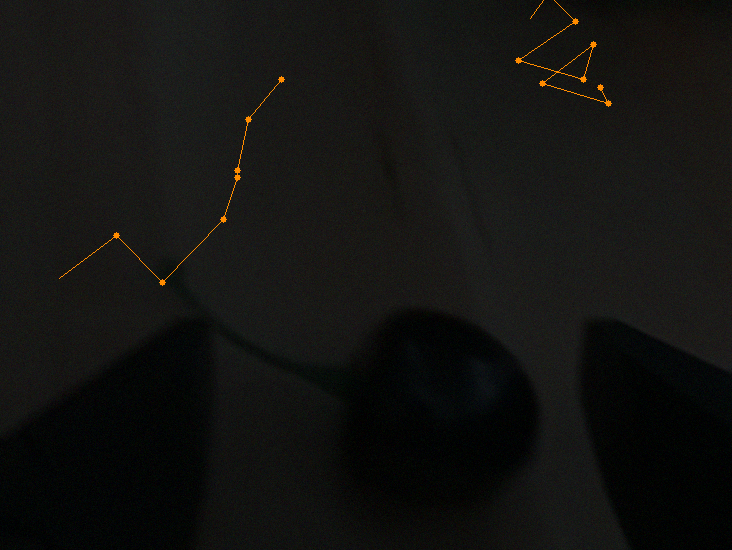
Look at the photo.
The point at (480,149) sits 14.5 centimetres from the camera.
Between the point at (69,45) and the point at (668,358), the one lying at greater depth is the point at (69,45).
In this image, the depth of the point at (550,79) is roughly 15.6 centimetres.
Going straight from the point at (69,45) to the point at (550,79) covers 8.7 centimetres.
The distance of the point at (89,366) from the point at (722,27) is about 13.7 centimetres.
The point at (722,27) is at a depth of 17.0 centimetres.
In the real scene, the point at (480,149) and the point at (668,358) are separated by 6.0 centimetres, point to point.
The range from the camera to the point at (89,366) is 11.6 centimetres.
